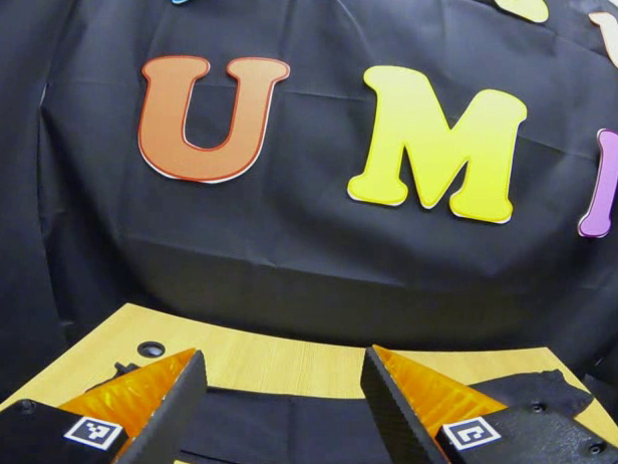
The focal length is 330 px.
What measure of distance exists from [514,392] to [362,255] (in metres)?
0.43

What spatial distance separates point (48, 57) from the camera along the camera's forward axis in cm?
45.5

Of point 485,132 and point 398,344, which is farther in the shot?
point 398,344

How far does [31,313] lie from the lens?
1.800 feet

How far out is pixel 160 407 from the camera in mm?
85

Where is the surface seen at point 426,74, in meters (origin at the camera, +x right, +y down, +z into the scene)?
(0.231, -0.339, 0.518)

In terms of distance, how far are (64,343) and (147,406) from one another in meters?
0.86

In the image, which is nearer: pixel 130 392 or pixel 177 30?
pixel 130 392

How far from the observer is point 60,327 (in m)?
0.63

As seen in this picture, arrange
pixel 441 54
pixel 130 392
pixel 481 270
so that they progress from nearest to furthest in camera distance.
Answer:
pixel 130 392 < pixel 441 54 < pixel 481 270

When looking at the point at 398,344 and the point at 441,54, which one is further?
the point at 398,344

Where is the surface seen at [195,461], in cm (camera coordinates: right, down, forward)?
(-13.4, 32.2, 27.9)

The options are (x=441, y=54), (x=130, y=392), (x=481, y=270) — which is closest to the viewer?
(x=130, y=392)

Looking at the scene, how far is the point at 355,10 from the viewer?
49.9 centimetres

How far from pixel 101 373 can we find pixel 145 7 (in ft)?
2.88

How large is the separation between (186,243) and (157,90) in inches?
14.46

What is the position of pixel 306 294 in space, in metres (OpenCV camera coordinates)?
(-0.004, 0.139, 0.614)

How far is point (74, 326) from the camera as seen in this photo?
0.66m

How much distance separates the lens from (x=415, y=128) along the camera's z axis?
0.54 meters

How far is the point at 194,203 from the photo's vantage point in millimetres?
587

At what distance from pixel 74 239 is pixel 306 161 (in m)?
0.59

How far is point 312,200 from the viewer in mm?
572

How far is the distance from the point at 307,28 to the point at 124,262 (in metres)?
0.69
